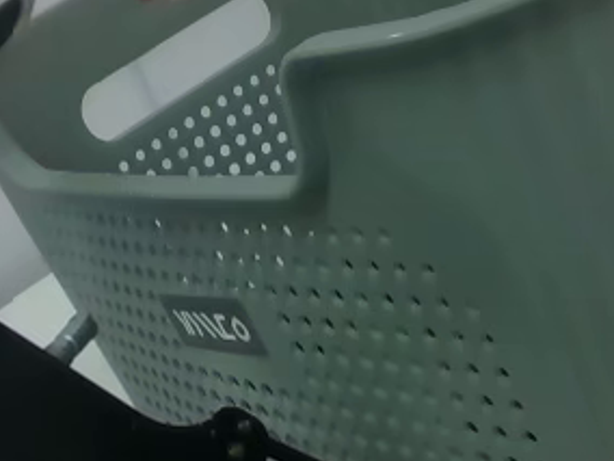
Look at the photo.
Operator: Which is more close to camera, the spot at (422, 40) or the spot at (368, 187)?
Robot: the spot at (422, 40)
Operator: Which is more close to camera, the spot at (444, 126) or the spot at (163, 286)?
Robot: the spot at (444, 126)
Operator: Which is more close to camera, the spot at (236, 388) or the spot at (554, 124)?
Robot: the spot at (554, 124)
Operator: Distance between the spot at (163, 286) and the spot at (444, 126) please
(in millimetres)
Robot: 171 millimeters
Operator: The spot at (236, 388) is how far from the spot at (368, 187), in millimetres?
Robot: 145 millimeters
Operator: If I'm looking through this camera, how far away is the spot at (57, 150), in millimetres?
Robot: 566 millimeters
